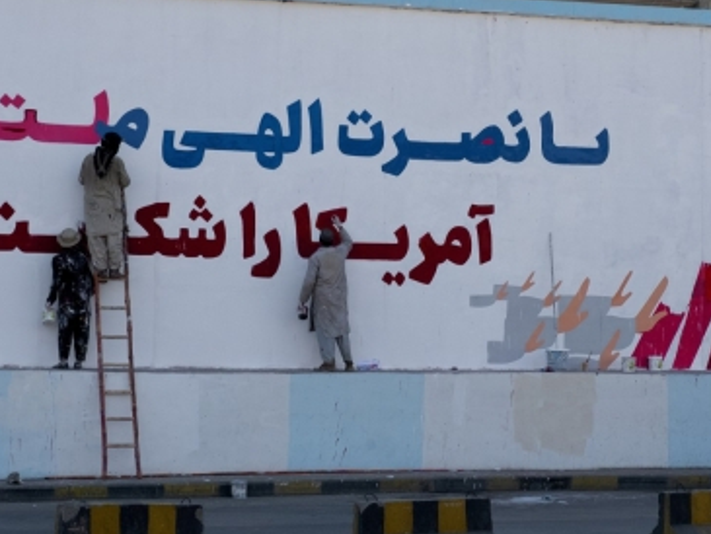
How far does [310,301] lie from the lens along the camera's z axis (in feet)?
55.2

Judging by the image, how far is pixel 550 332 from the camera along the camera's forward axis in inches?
698

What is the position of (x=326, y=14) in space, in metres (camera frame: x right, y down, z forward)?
(-0.31, -2.64, 17.23)

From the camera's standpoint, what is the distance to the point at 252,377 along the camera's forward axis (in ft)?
53.7

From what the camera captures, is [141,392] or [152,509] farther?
[141,392]

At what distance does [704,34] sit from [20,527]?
9.87 m

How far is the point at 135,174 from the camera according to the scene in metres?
16.6

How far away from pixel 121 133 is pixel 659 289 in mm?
6116

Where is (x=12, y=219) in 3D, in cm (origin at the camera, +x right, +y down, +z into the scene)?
(-336, -47, 1616)

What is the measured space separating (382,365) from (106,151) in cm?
363

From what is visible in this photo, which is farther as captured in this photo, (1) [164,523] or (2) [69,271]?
(2) [69,271]

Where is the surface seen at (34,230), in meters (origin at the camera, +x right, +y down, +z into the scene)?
(-3.17, -0.36, 16.23)

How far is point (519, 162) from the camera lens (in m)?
17.7

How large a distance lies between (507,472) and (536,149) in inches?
138

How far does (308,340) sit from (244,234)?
4.15 feet

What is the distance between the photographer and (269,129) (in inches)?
669

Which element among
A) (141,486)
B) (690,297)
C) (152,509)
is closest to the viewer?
(152,509)

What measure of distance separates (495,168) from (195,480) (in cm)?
470

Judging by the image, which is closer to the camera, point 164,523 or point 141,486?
point 164,523

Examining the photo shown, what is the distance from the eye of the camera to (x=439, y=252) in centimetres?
1741

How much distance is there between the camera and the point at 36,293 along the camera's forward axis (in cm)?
1616

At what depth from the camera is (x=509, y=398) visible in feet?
56.4

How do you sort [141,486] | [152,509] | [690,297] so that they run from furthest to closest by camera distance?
[690,297] → [141,486] → [152,509]
